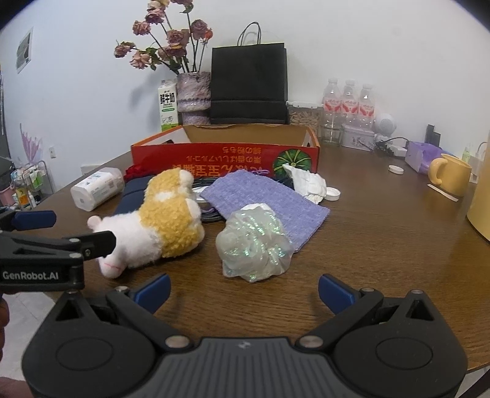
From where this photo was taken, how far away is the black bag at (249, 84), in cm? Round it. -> 66 cm
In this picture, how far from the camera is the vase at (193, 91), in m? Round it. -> 0.70 m
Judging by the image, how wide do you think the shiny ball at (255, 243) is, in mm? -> 61 mm
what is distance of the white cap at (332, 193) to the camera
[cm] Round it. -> 33 cm
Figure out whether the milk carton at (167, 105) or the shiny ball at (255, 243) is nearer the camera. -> The shiny ball
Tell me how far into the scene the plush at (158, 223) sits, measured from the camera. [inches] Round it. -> 8 in
